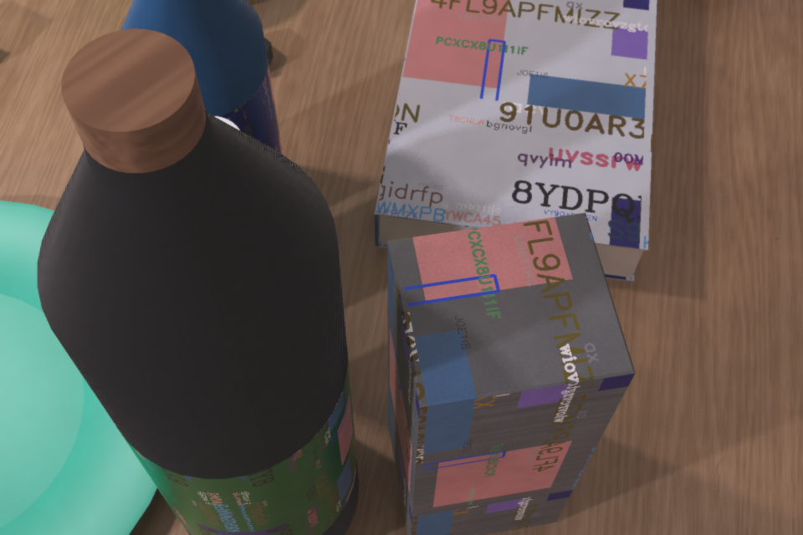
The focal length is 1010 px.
Input: How far from the camera would you say the box seen at x=498, y=372 is?
A. 331 mm B. 671 mm
Output: A. 331 mm
Input: 200 mm — is the bottle seen at x=202, y=298 closer than that to the camera?
A. Yes B. No
Output: B. No
Input: Camera distance of the spot at pixel x=170, y=477?
A. 353 mm B. 42 mm C. 174 mm D. 85 mm
Output: A. 353 mm
Input: is the spot at pixel x=665, y=2 nearer to camera compared to the spot at pixel x=133, y=467
A. No B. Yes
Output: A. No
Input: Find the depth of the spot at pixel x=231, y=14.
A. 927 mm B. 443 mm C. 212 mm
Output: B. 443 mm
Input: What's the range from the camera to the spot at pixel x=189, y=182?
A. 450 mm B. 244 mm
Output: B. 244 mm
Input: Quick check: how far is the bottle seen at x=202, y=298 from the box seen at x=498, y=372?
A. 112 mm B. 204 mm C. 62 mm D. 34 mm
Output: A. 112 mm
